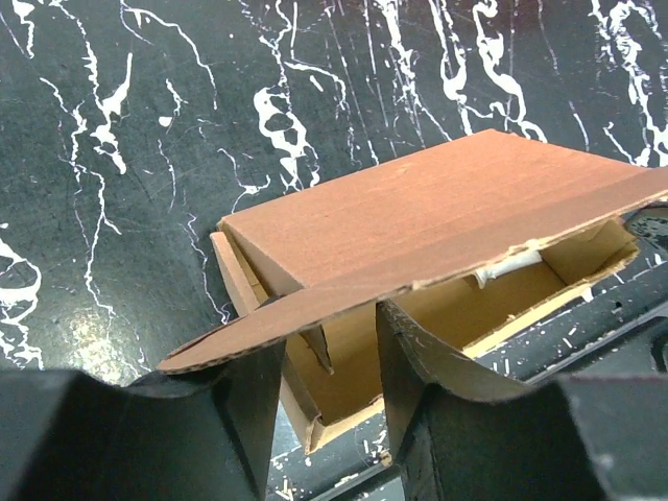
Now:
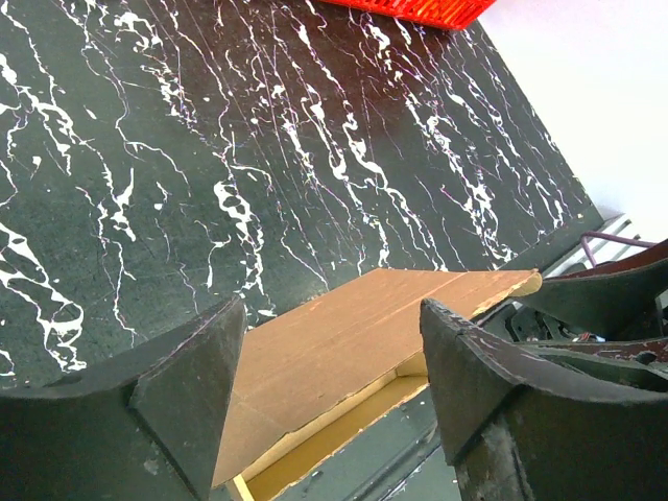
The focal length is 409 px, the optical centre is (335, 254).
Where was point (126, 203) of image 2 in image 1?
[117, 111]
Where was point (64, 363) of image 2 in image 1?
[9, 348]
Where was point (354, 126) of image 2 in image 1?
[491, 11]
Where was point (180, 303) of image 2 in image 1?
[182, 274]
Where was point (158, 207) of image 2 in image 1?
[164, 122]
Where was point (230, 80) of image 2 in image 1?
out of view
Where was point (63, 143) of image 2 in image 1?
[23, 2]
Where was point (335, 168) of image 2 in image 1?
[448, 81]
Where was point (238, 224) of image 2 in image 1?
[284, 161]
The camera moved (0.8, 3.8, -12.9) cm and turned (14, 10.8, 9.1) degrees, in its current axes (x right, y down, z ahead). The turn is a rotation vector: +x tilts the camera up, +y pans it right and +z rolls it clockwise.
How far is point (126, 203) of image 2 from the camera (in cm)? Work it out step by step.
Match in image 1: (117, 111)
Lens distortion: small
Without the rotation = (117, 111) rotated by (-14, -10.8, -9.1) degrees = (5, 250)
Parallax in x = 5 - 126 = -121 px
Pixels from centre = 5 - 335 = -330 px
Depth = (focal length * move right - pixels from centre * move ahead) / parallax = (409 * 0.8 - (-330) * (-12.9)) / (-121) = (327.2 - 4257) / (-121) = -3929.8 / (-121) = 32.5 cm
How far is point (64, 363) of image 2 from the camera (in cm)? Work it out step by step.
Match in image 1: (9, 348)
Lens distortion: small
Without the rotation = (9, 348) rotated by (-14, -10.8, -9.1) degrees = (-162, 575)
Parallax in x = -162 - 64 = -226 px
Pixels from centre = -162 - 335 = -497 px
Depth = (focal length * move right - pixels from centre * move ahead) / parallax = (409 * 0.8 - (-497) * (-12.9)) / (-226) = (327.2 - 6411.3) / (-226) = -6084.1 / (-226) = 26.9 cm
